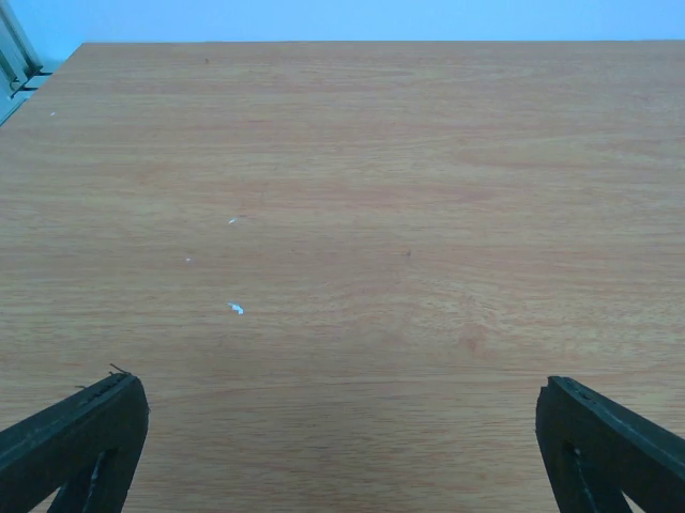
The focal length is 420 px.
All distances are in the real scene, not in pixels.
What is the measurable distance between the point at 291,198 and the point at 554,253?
15.0 centimetres

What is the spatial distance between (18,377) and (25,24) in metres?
0.385

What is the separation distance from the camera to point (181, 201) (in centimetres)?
25.0

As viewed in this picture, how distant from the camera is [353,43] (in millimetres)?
398

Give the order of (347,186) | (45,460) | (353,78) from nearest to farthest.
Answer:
(45,460), (347,186), (353,78)

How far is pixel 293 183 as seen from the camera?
26.1 centimetres

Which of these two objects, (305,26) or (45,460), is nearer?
(45,460)

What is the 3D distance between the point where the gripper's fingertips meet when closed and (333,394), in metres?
0.080

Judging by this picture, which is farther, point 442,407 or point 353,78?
point 353,78

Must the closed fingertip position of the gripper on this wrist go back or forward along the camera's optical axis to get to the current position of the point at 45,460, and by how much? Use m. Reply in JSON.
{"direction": "back", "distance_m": 0.031}

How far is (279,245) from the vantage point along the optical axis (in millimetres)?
226

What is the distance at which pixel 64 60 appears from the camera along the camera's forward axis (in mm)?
417

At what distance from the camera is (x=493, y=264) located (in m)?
0.217

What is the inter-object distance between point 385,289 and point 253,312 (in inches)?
2.56

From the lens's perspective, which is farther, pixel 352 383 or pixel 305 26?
pixel 305 26

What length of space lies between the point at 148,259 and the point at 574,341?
0.212 metres

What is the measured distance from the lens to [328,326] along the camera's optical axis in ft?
0.632

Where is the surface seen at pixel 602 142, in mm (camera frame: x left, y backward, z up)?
(-182, -288, 77)

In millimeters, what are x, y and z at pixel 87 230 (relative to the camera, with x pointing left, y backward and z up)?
(142, -234, 13)

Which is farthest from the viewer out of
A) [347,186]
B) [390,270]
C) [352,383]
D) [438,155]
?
[438,155]

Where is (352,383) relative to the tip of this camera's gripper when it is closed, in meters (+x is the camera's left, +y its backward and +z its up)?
(-0.005, -0.079, -0.020)

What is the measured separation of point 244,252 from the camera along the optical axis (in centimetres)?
22.3

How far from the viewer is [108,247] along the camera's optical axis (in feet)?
0.740

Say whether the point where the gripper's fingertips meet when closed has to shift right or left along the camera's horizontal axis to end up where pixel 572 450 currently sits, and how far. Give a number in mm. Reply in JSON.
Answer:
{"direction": "right", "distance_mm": 45}

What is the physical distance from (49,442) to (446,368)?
0.147 meters

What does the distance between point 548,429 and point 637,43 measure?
456 mm

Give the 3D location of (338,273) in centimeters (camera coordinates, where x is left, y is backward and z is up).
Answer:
(0.0, -21.3, -1.0)
